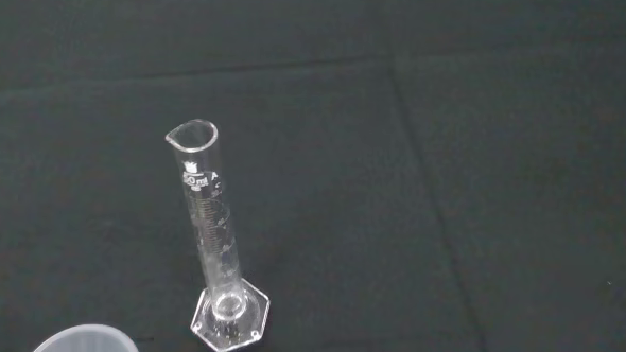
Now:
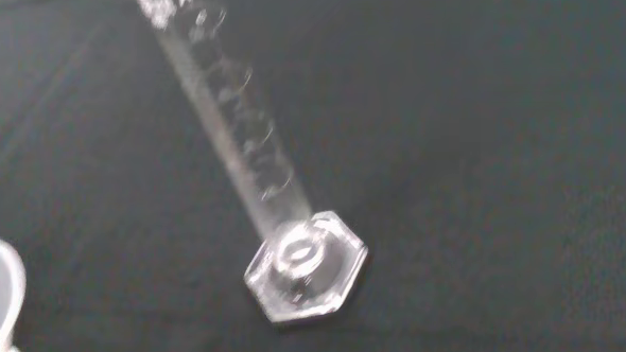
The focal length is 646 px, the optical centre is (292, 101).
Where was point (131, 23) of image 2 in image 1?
[20, 125]
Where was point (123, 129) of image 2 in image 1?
[49, 224]
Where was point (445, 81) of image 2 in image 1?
[295, 178]
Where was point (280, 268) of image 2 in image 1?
[220, 319]
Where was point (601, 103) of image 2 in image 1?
[388, 192]
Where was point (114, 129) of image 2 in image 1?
[39, 224]
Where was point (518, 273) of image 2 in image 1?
[358, 301]
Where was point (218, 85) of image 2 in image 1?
[218, 218]
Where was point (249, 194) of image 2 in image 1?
[214, 275]
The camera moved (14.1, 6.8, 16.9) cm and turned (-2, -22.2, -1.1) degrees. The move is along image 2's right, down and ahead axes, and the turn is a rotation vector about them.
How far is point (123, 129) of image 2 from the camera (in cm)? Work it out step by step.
Match in image 1: (49, 224)
Lens distortion: small
Corrected for the turn = (49, 224) rotated by (2, 22.2, 1.1) degrees = (309, 191)
Disparity in x = 309 − 123 = 186 px
Pixels from centre = 309 − 292 = 17 px
Depth = (focal length × move right − pixels from centre × move ahead) / disparity = (646 × 14.1 − 17 × 16.9) / 186 = (9108.6 − 287.3) / 186 = 8821.3 / 186 = 47.4 cm
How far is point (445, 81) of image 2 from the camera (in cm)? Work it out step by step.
Match in image 1: (295, 178)
Lens distortion: small
Corrected for the turn = (295, 178) rotated by (2, 22.2, 1.1) degrees = (557, 163)
Disparity in x = 557 − 445 = 112 px
Pixels from centre = 557 − 292 = 265 px
Depth = (focal length × move right − pixels from centre × move ahead) / disparity = (646 × 14.1 − 265 × 16.9) / 112 = (9108.6 − 4478.5) / 112 = 4630.1 / 112 = 41.3 cm
